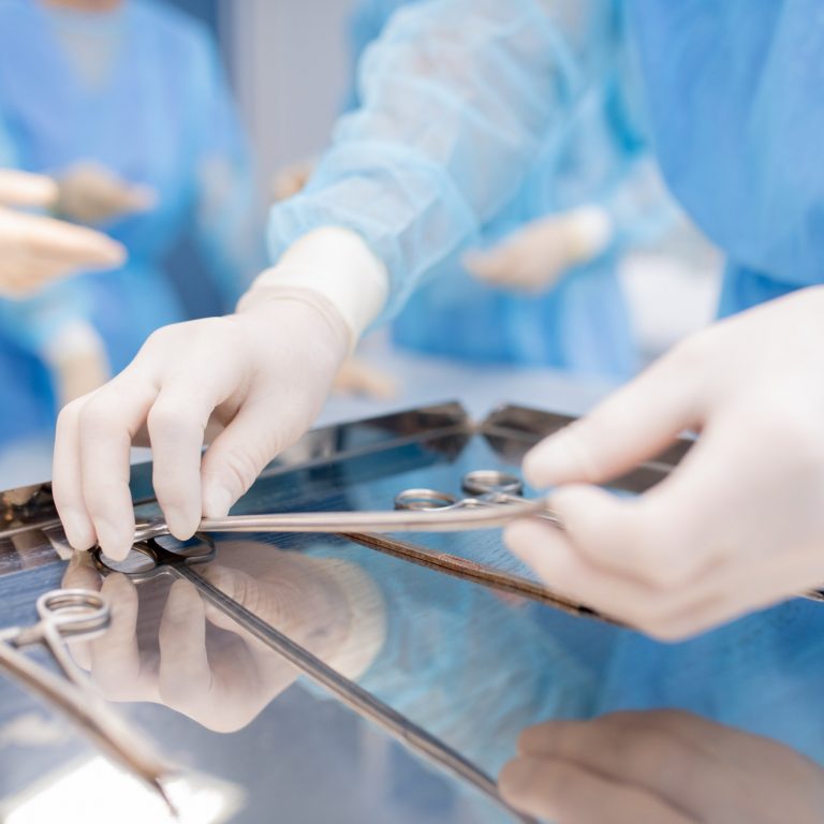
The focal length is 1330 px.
Q: i need the depth for the surgical scissors at pixel (388, 521)
A: 20.4 inches
Q: check: width of the glove cuff at pixel (332, 276) < 2 inches? Answer yes or no.
A: No
Q: For the log: distance between the metal forceps at pixel (298, 656) and the surgical scissors at pixel (388, 521)?
A: 2.4 inches
Q: Please tell me the depth of the metal forceps at pixel (298, 656) as seen from the camera.
A: 19.8 inches
Q: Which one is deeper in the image, the glove cuff at pixel (332, 276) or the white latex glove at pixel (217, 391)?
A: The glove cuff
